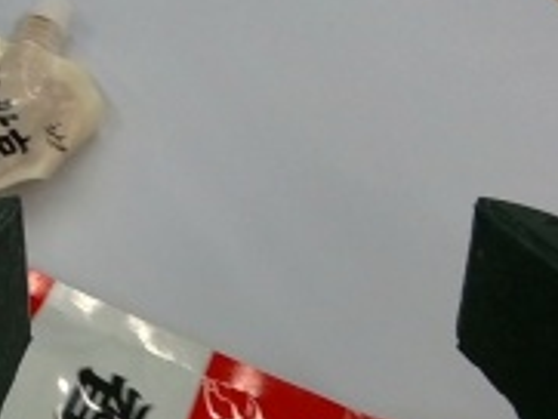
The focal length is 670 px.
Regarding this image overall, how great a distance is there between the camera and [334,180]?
284 millimetres

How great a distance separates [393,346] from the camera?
25.1 centimetres

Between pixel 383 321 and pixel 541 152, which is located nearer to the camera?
pixel 383 321

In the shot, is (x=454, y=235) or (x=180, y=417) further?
(x=454, y=235)

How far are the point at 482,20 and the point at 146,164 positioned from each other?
21.4 centimetres

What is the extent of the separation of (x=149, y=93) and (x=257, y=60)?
57 mm

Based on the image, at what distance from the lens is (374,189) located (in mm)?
288

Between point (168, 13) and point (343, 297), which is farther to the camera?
point (168, 13)

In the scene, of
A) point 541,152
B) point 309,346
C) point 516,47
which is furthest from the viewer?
point 516,47

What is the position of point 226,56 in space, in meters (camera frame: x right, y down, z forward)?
(-0.025, -0.070, 0.305)

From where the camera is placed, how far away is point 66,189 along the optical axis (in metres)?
0.243

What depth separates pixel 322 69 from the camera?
0.319 m

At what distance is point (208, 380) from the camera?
0.220 metres

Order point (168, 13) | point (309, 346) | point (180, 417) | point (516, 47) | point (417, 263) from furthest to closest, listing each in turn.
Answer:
point (516, 47) → point (168, 13) → point (417, 263) → point (309, 346) → point (180, 417)

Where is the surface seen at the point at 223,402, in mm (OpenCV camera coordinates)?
(-18, 62, 218)

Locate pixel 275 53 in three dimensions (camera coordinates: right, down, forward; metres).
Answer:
(-0.002, -0.073, 0.315)

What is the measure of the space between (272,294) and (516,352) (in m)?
0.159

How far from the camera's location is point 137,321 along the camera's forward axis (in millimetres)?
222

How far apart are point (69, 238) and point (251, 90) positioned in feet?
0.360

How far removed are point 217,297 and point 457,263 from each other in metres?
0.102

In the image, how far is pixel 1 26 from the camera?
0.276 m

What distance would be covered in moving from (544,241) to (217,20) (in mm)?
255

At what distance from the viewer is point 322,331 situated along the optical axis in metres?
0.245
